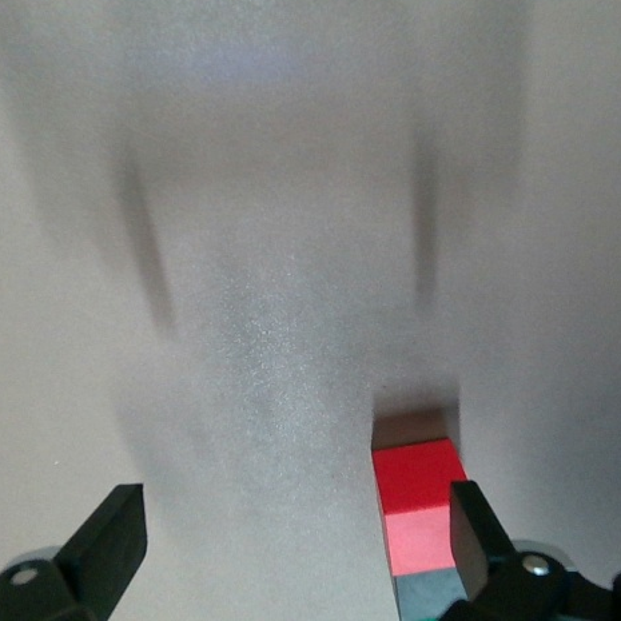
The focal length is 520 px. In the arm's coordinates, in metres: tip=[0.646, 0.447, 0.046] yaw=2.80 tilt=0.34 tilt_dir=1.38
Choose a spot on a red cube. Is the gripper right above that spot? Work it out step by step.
Red cube: pixel (416, 494)
Where the gripper would land: (296, 399)
Error right in the picture: about 0.044 m
Error up in the picture: about -0.027 m
Picture right, in the arm's axes = (cos(yaw), sin(yaw)) = (cos(2.80), sin(2.80)) = (-0.942, 0.335)
Picture up, in the arm's axes = (-sin(yaw), cos(yaw)) = (-0.335, -0.942)
Move = error right * picture right + error up * picture up = 0.044 * (-0.942, 0.335) + (-0.027) * (-0.335, -0.942) = (-0.032, 0.040) m
Target = tip + move = (0.646, 0.447) + (-0.032, 0.040) = (0.614, 0.487) m
Length of the move = sqrt((-0.032)^2 + 0.040^2) = 0.051 m
Lined up (within 0.02 m)? 0.051 >= 0.02, so no
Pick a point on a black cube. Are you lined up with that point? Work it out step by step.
Black cube: pixel (430, 594)
Where the gripper would land: (296, 399)
Error right in the picture: about 0.052 m
Error up in the picture: about -0.076 m
Picture right, in the arm's axes = (cos(yaw), sin(yaw)) = (cos(2.80), sin(2.80)) = (-0.942, 0.335)
Picture up, in the arm's axes = (-sin(yaw), cos(yaw)) = (-0.335, -0.942)
Move = error right * picture right + error up * picture up = 0.052 * (-0.942, 0.335) + (-0.076) * (-0.335, -0.942) = (-0.024, 0.089) m
Target = tip + move = (0.646, 0.447) + (-0.024, 0.089) = (0.622, 0.536) m
Length of the move = sqrt((-0.024)^2 + 0.089^2) = 0.092 m
Lined up (within 0.02 m)? 0.092 >= 0.02, so no
